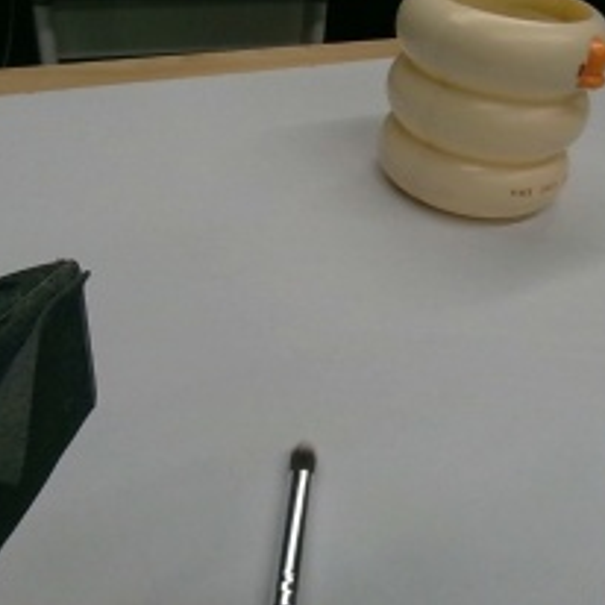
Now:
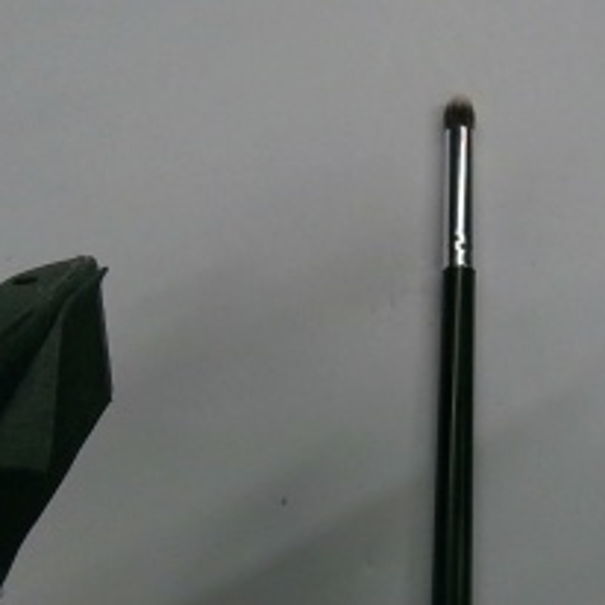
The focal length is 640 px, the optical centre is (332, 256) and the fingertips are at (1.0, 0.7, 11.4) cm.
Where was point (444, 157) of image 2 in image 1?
[286, 495]
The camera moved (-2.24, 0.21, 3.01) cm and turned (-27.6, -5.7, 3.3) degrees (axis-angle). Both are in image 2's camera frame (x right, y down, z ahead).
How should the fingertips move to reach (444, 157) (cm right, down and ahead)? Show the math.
Match in image 1: (286, 495)
Lens distortion: small
With the camera's turn undone = (286, 495) rotated by (27.6, 5.7, -3.3) degrees = (356, 176)
Disparity in x = 356 - 444 = -88 px
Pixels from centre = 356 - 332 = 24 px
Depth = (focal length * move right - pixels from centre * move ahead) / disparity = (640 * (-2.24) - 24 * 3.01) / (-88) = (-1433.6 - 72.24) / (-88) = -1505.84 / (-88) = 17.1 cm
Right of the camera = (x - centre x) * depth / focal length = (444 - 332) * 17.1 / 640 = 3.0 cm
Down from the camera = (y - centre y) * depth / focal length = (157 - 256) * 17.1 / 640 = -2.6 cm
From the fingertips = (right, down, depth) - fingertips = (3.0, -2.6, 17.1) - (1.0, 0.7, 11.4) = (2.0, -3.3, 5.7) cm
Would closing now pinch that exact spot? no
